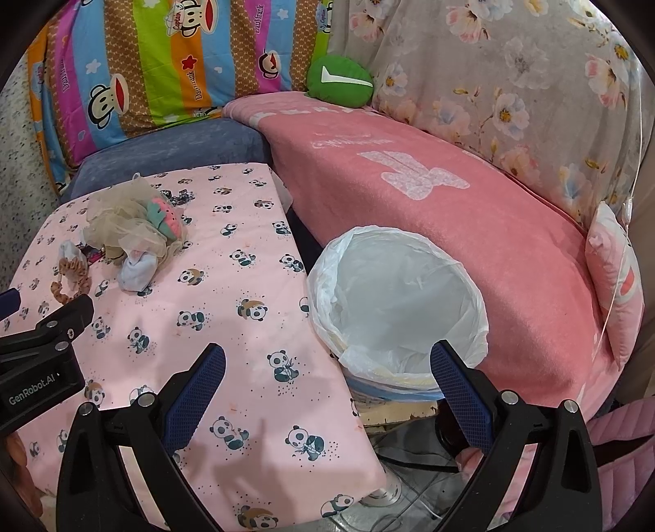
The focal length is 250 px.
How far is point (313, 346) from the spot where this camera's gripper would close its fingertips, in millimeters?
144

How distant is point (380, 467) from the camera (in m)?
0.191

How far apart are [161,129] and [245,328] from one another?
1062 millimetres

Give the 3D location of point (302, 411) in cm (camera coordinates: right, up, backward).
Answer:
(-2.5, -12.9, -21.6)

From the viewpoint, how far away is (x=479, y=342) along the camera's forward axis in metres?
0.279

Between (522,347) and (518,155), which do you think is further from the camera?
(518,155)

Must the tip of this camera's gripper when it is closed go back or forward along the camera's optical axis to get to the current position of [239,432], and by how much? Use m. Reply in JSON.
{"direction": "forward", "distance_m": 0.062}

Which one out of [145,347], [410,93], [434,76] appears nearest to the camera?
[145,347]

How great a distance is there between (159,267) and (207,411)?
0.711 feet

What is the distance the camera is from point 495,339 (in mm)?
347

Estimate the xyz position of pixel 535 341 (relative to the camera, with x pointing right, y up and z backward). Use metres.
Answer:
(0.317, -0.101, -0.285)

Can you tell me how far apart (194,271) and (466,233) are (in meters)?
0.449

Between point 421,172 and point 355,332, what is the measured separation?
406mm

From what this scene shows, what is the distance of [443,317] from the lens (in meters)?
0.401

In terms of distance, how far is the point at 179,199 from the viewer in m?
0.403

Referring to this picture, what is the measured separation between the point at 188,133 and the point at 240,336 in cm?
90.6

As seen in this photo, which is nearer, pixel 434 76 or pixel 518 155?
pixel 518 155

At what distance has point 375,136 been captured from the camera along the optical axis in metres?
0.721

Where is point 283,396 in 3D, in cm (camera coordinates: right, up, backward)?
(-4.4, -11.7, -22.4)

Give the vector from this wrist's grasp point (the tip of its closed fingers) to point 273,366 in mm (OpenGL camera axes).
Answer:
(-58, -56, -115)

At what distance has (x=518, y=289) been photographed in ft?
1.091

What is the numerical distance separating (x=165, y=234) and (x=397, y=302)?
414 millimetres

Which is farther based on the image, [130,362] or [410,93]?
[410,93]

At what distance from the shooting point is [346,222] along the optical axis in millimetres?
556

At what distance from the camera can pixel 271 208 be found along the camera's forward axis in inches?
17.14

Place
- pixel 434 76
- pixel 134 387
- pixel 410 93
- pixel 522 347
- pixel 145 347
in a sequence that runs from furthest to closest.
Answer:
pixel 410 93, pixel 434 76, pixel 522 347, pixel 145 347, pixel 134 387

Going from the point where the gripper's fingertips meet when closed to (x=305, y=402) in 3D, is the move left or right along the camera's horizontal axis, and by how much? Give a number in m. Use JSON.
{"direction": "left", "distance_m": 0.024}
